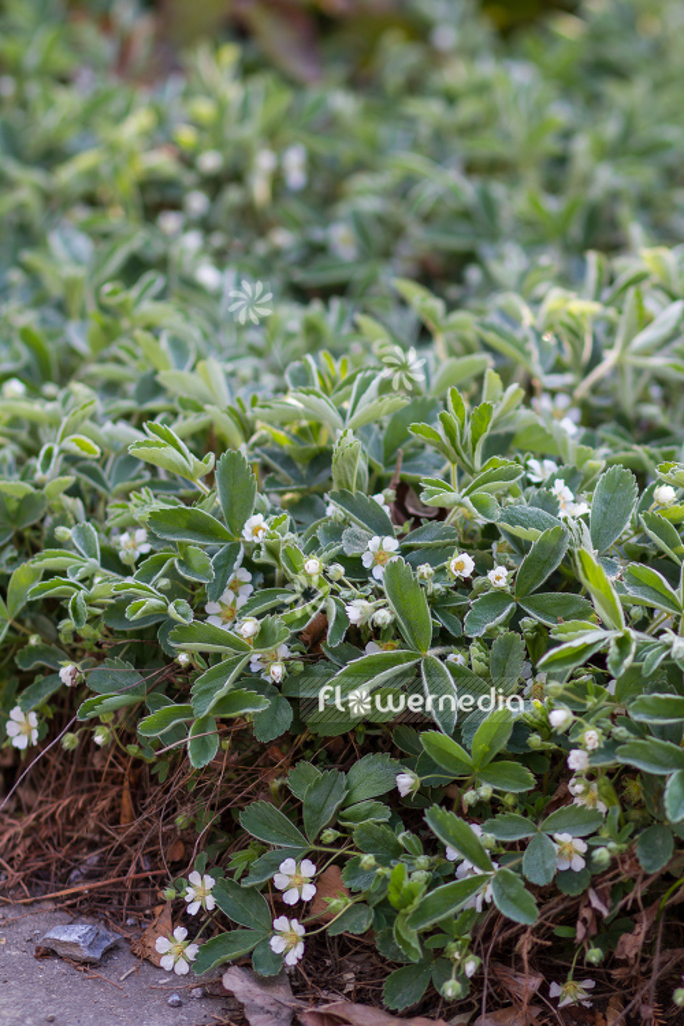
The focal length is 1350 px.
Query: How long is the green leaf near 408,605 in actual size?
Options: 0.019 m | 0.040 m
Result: 0.040 m
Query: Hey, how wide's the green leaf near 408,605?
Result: 0.015 m
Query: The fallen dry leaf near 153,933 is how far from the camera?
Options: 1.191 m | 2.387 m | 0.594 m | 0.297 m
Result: 0.594 m
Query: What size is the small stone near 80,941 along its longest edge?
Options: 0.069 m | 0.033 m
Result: 0.033 m
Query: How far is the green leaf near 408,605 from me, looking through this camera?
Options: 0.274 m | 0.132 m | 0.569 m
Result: 0.569 m
